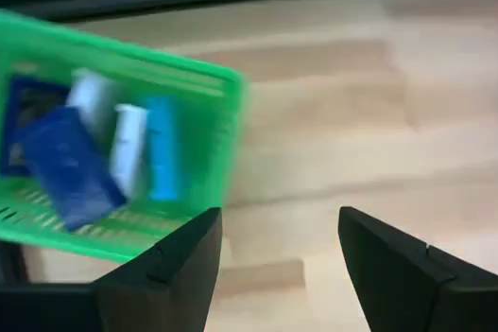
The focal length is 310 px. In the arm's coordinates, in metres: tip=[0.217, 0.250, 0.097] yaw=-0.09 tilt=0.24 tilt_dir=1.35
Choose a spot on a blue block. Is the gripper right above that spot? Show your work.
Blue block: at (66, 163)
Going straight down, the gripper lands at: (265, 174)
Gap right in the picture ≈ -0.108 m
Gap up in the picture ≈ 0.014 m
Picture right, in the arm's axes = (cos(yaw), sin(yaw)) = (cos(-0.09), sin(-0.09)) = (0.996, -0.090)
Picture up, in the arm's axes = (-sin(yaw), cos(yaw)) = (0.090, 0.996)
Move = gap right * picture right + gap up * picture up = -0.108 * (0.996, -0.090) + 0.014 * (0.090, 0.996) = (-0.106, 0.024) m
Goal = tip + move = (0.217, 0.250) + (-0.106, 0.024) = (0.111, 0.274) m
Length of the move = sqrt((-0.106)^2 + 0.024^2) = 0.109 m
Lined up (within 0.02 m)? 0.109 >= 0.02, so no
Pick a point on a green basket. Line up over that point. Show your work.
Green basket: at (8, 43)
Going straight down, the gripper lands at: (265, 174)
Gap right in the picture ≈ -0.147 m
Gap up in the picture ≈ 0.080 m
Picture right, in the arm's axes = (cos(yaw), sin(yaw)) = (cos(-0.09), sin(-0.09)) = (0.996, -0.090)
Picture up, in the arm's axes = (-sin(yaw), cos(yaw)) = (0.090, 0.996)
Move = gap right * picture right + gap up * picture up = -0.147 * (0.996, -0.090) + 0.080 * (0.090, 0.996) = (-0.139, 0.093) m
Goal = tip + move = (0.217, 0.250) + (-0.139, 0.093) = (0.078, 0.343) m
Length of the move = sqrt((-0.139)^2 + 0.093^2) = 0.167 m
Lined up before the move (within 0.02 m)? 0.167 >= 0.02, so no
